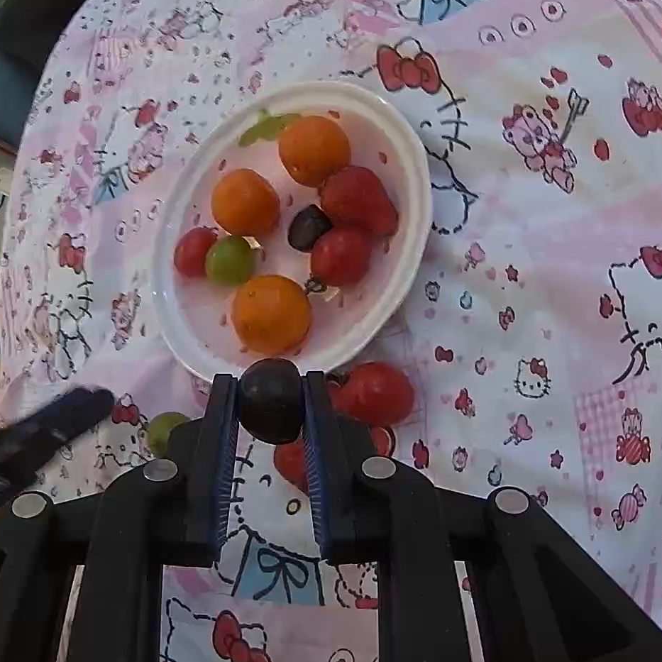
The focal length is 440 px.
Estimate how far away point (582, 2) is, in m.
0.16
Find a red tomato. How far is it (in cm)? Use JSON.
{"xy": [376, 393], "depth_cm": 18.6}
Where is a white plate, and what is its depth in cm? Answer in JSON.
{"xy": [418, 187], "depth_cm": 20.7}
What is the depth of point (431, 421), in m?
0.18
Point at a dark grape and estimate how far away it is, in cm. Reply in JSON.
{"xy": [271, 400], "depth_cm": 11.2}
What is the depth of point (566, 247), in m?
0.16
